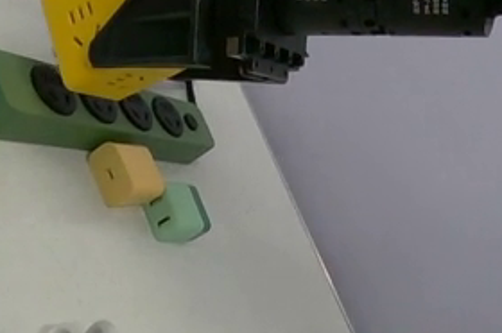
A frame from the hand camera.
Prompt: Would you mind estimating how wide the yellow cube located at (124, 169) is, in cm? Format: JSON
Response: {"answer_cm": 4.6}

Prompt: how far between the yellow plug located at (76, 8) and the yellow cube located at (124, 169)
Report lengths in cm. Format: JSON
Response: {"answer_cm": 12.2}

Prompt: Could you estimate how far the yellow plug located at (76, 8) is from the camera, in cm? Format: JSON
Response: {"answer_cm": 39.4}

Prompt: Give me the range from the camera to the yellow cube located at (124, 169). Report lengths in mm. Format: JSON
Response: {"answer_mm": 486}

